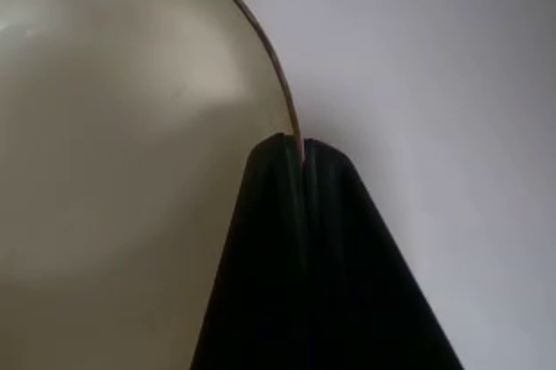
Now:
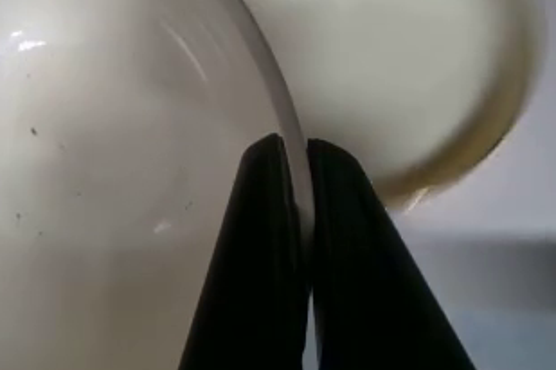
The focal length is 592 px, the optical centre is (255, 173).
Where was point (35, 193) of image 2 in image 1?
out of view
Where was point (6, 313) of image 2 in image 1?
out of view
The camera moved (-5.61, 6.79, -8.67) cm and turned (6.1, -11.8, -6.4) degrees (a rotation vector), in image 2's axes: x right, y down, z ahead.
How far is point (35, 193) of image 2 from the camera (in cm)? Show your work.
Match in image 1: out of view, so can't triangulate
Estimated depth ≈ 19.4 cm
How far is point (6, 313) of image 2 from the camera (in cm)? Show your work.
Match in image 1: out of view, so can't triangulate
Estimated depth ≈ 19.1 cm
